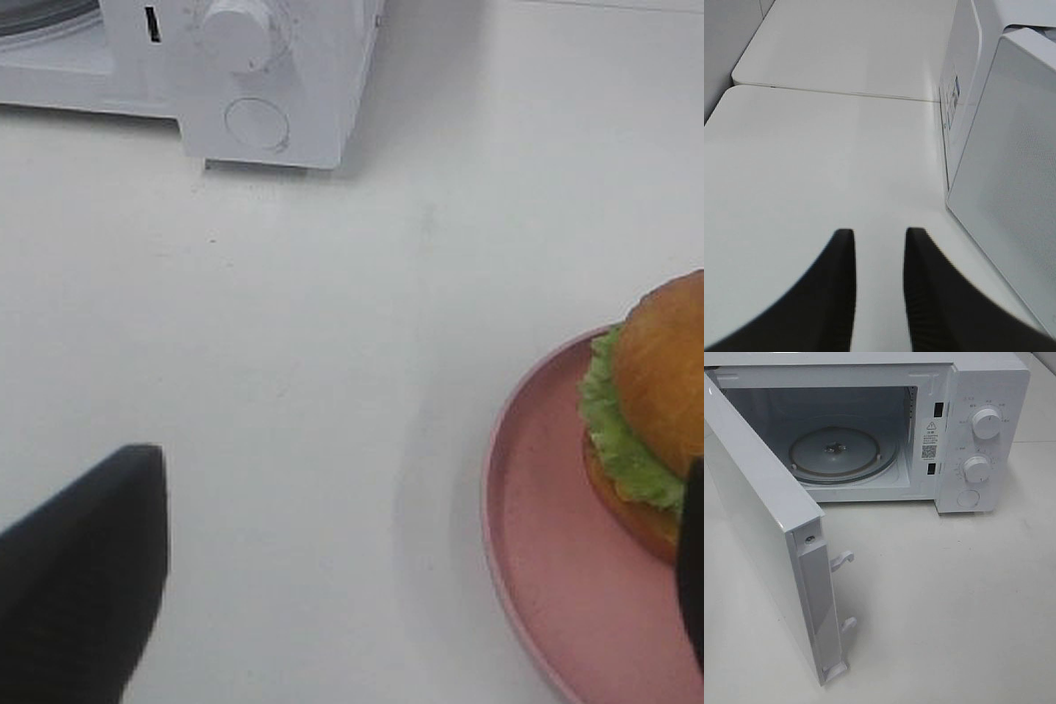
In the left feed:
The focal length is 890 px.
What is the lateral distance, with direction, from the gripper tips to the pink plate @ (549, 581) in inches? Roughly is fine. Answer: 2 to the right
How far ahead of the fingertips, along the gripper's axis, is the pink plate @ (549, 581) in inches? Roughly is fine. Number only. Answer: 7
